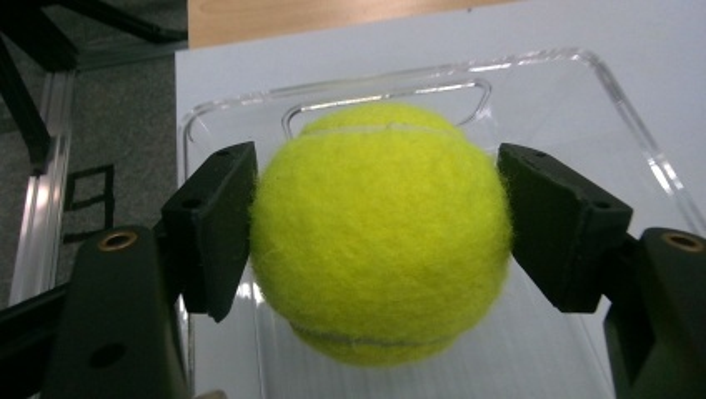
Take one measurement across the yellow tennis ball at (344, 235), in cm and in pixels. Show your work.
Real size ≈ 6.8 cm
Edge pixels: (252, 235), (510, 235)
Size in the image = 510 - 252 = 258 px
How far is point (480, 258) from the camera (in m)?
0.086
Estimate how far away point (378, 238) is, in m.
0.080
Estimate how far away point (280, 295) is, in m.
0.091
